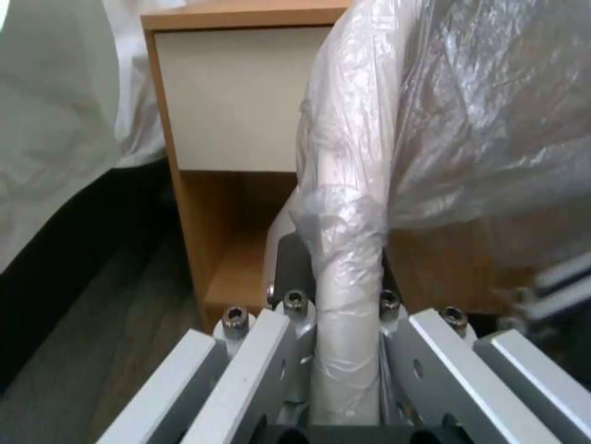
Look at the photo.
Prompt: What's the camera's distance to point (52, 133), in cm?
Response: That's 26.3 centimetres.

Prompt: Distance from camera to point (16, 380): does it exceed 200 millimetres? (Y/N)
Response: Y

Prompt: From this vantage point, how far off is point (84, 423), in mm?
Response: Its depth is about 457 millimetres.

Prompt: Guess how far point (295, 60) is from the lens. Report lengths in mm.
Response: It's about 373 millimetres away.

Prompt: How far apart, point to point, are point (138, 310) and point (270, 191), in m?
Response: Close to 0.374 metres.

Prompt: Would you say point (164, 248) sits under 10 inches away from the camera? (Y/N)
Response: N

